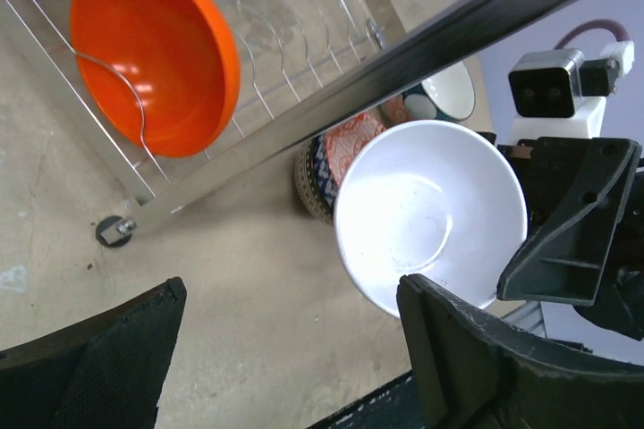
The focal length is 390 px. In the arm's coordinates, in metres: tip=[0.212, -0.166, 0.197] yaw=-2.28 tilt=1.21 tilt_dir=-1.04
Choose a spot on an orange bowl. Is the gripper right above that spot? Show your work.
Orange bowl: pixel (161, 39)
Where the gripper would land: (142, 298)
Error right in the picture ≈ -0.033 m (measured parallel to the ground, though from here the point appears right of the landing spot)
Error up in the picture ≈ 0.157 m
Picture right, in the arm's axes = (cos(yaw), sin(yaw)) = (cos(-2.28), sin(-2.28)) = (-0.651, -0.759)
Picture up, in the arm's axes = (-sin(yaw), cos(yaw)) = (0.759, -0.651)
Move = error right × picture right + error up × picture up = -0.033 × (-0.651, -0.759) + 0.157 × (0.759, -0.651) = (0.141, -0.077) m
New position = tip + move = (0.212, -0.166) + (0.141, -0.077) = (0.353, -0.243) m
Distance to move = √(0.141² + (-0.077)²) = 0.161 m
Lined up (within 0.02 m)? 0.161 ≥ 0.02, so no
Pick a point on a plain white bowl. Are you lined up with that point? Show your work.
Plain white bowl: pixel (430, 210)
Where the gripper would land: (142, 298)
Error right in the picture ≈ 0.107 m
Error up in the picture ≈ 0.051 m
Picture right, in the arm's axes = (cos(yaw), sin(yaw)) = (cos(-2.28), sin(-2.28)) = (-0.651, -0.759)
Picture up, in the arm's axes = (-sin(yaw), cos(yaw)) = (0.759, -0.651)
Move = error right × picture right + error up × picture up = 0.107 × (-0.651, -0.759) + 0.051 × (0.759, -0.651) = (-0.031, -0.114) m
New position = tip + move = (0.212, -0.166) + (-0.031, -0.114) = (0.181, -0.280) m
Distance to move = √((-0.031)² + (-0.114)²) = 0.118 m
Lined up (within 0.02 m)? 0.118 ≥ 0.02, so no
